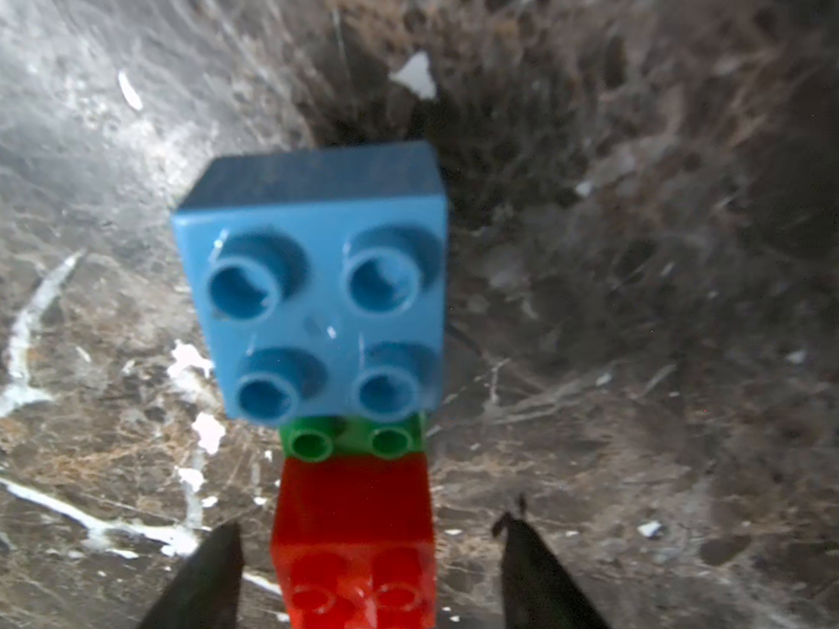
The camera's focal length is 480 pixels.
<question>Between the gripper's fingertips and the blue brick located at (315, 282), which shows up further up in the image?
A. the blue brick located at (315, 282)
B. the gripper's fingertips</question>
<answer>A. the blue brick located at (315, 282)</answer>
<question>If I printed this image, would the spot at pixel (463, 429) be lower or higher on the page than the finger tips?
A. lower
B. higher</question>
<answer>B. higher</answer>
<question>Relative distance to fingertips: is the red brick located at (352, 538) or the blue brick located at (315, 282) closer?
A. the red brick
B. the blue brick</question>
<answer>A. the red brick</answer>
